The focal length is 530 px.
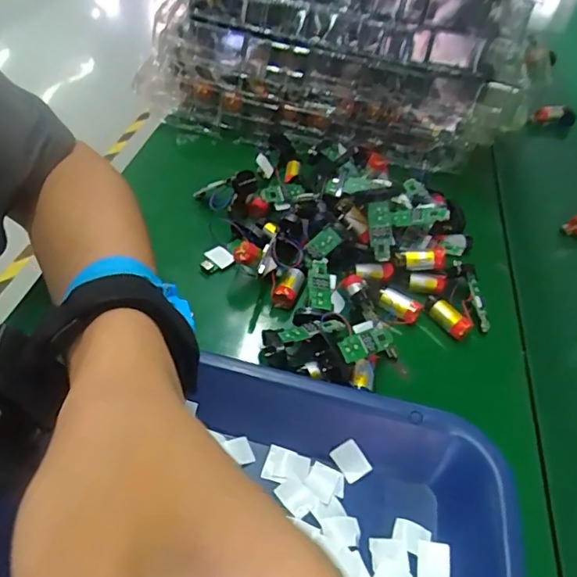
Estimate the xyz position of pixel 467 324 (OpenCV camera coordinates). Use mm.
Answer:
(124, 25, 368)

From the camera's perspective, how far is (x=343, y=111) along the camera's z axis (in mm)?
483

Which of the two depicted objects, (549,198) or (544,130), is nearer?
(544,130)

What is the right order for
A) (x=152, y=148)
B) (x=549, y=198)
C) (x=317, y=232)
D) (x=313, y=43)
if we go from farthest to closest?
(x=549, y=198) → (x=152, y=148) → (x=313, y=43) → (x=317, y=232)

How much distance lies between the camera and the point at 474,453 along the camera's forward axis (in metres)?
0.280

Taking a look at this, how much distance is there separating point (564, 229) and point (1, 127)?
456mm

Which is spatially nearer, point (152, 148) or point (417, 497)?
point (417, 497)

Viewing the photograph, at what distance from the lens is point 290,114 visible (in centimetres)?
49.1

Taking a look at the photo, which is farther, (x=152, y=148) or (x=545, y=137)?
(x=545, y=137)

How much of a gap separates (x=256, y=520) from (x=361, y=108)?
438 mm

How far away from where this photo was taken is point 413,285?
402 millimetres

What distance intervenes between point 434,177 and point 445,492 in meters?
0.303

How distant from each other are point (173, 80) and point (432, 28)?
0.238m

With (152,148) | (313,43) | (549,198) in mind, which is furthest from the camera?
(549,198)

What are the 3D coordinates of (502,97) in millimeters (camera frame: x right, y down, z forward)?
(185, -165, 458)

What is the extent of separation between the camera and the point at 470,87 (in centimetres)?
45.4

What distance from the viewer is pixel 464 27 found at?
433 mm

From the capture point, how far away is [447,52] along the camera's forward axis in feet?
1.572

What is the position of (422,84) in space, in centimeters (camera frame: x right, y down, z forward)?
(11.6, -17.7, 46.0)

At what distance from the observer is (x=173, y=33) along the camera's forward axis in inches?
18.11

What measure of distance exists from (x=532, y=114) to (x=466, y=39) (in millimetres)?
254

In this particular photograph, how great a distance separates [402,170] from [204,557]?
446mm

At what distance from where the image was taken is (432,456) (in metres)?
0.289
